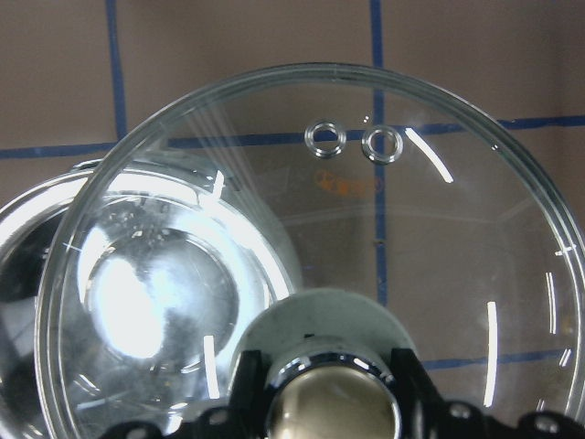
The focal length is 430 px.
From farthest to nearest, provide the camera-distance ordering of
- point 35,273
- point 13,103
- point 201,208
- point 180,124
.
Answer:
point 13,103, point 35,273, point 201,208, point 180,124

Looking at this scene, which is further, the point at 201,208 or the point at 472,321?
the point at 472,321

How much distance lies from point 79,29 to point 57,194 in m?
0.20

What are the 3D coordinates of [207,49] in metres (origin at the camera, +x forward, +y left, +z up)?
(0.390, 0.079, 0.156)

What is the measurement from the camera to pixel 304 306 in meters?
0.15

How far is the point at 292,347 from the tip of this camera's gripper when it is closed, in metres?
0.03

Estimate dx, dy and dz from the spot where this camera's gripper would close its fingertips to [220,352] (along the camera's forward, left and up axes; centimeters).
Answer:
(10.4, 5.8, -2.5)

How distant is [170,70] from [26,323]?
24.3 cm

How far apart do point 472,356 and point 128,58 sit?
439 millimetres

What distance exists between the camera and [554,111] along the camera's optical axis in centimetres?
40.7

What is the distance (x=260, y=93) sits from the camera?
0.18m

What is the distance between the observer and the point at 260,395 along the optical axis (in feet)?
0.45

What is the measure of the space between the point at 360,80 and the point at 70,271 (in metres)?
0.15

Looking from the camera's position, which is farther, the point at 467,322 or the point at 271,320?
the point at 467,322

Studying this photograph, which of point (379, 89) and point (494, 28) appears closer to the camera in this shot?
point (379, 89)

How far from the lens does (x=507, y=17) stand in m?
0.40

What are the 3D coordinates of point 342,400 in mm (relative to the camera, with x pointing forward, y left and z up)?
(123, -14, -52)

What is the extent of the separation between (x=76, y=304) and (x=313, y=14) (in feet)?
1.06

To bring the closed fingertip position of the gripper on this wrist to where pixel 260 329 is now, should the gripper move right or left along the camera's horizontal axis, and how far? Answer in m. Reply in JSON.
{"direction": "left", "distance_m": 0.023}

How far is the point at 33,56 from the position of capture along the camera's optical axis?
384 mm

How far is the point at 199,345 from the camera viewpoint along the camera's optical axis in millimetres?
257

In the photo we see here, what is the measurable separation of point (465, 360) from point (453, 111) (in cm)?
33.3

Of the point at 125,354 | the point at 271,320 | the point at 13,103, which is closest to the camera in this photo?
the point at 271,320

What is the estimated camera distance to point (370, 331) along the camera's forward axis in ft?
0.48

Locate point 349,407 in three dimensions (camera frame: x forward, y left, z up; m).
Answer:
(0.123, -0.016, -0.054)

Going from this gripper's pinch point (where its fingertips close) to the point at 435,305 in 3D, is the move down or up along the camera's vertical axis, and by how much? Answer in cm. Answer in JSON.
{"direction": "down", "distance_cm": 3.0}

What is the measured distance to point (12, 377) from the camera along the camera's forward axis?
30.9cm
